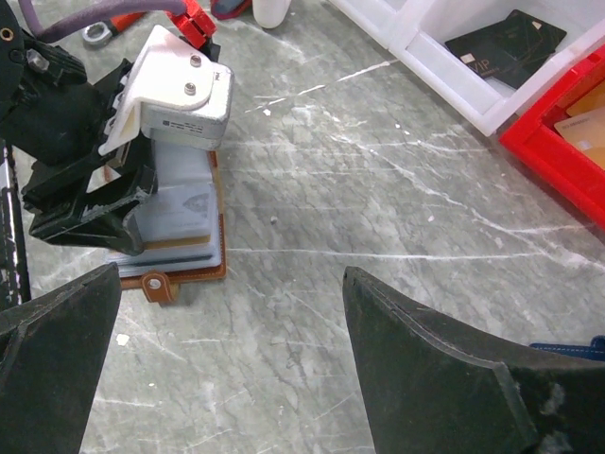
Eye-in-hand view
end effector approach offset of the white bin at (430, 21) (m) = 0.285
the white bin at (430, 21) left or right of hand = right
